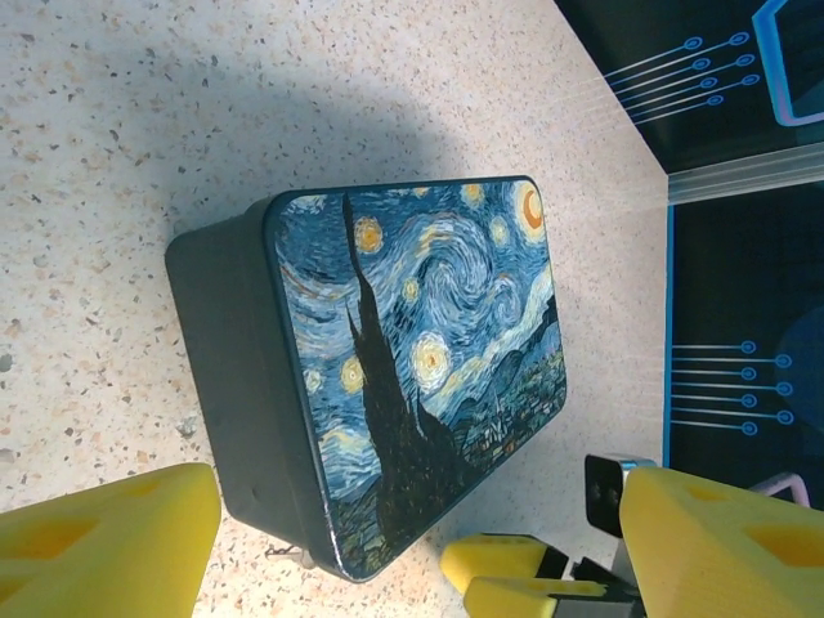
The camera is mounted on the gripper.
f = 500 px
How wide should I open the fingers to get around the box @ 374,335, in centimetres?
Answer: 12.6 cm.
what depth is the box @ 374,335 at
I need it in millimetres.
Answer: 171 mm.
